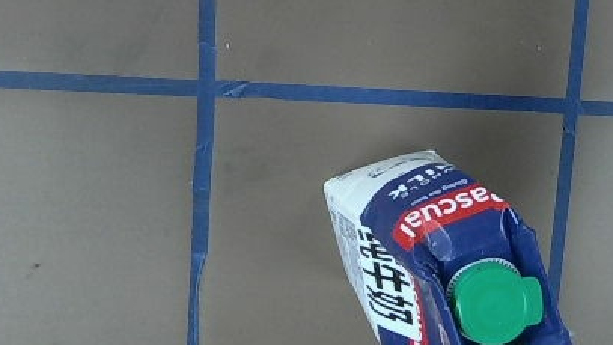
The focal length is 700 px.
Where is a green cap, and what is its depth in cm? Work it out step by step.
Position in the image: (496, 303)
Edges: (455, 315), (539, 287)
Size in pixels = √((539 - 455)² + (315 - 287)²) = 89 px
Real size ≈ 3.5 cm
Distance from the camera = focal length · real size / size in pixels = 700 · 3.5 / 89 = 27.5 cm
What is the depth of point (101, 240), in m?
0.42
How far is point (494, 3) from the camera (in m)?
0.45
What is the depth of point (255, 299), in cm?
44.6
